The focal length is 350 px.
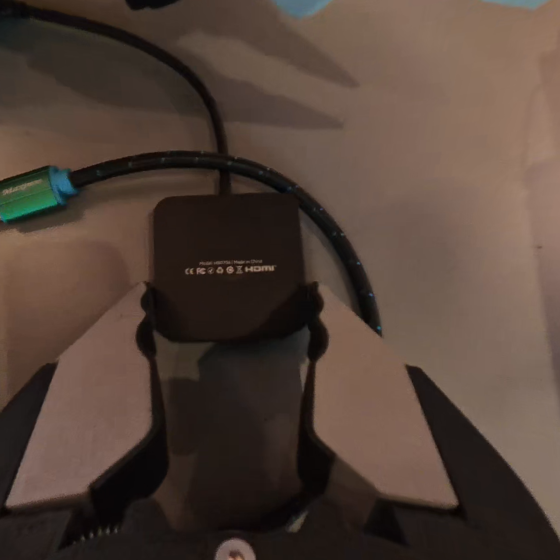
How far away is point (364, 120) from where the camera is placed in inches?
7.30

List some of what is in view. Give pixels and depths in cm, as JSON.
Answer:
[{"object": "table", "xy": [496, 170], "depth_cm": 18.8}, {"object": "flat black switch", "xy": [227, 261], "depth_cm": 14.3}]

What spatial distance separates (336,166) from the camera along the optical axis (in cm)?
17.7

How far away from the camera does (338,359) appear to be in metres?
0.094

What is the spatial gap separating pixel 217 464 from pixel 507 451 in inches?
4.69

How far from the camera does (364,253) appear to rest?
6.58 inches

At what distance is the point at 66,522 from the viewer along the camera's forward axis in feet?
0.162

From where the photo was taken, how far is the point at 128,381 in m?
0.079

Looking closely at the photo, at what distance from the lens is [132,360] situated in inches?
3.38

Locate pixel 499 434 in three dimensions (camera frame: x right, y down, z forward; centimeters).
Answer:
(8.9, 6.5, 15.3)

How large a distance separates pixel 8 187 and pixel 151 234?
61mm

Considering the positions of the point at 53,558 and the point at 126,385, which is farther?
the point at 126,385

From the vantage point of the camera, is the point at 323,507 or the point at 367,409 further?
the point at 367,409

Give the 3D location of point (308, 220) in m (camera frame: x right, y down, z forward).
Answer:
(0.011, -0.026, 0.167)

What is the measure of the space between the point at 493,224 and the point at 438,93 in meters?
0.070

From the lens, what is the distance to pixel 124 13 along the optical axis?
183mm

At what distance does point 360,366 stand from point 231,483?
0.264 ft
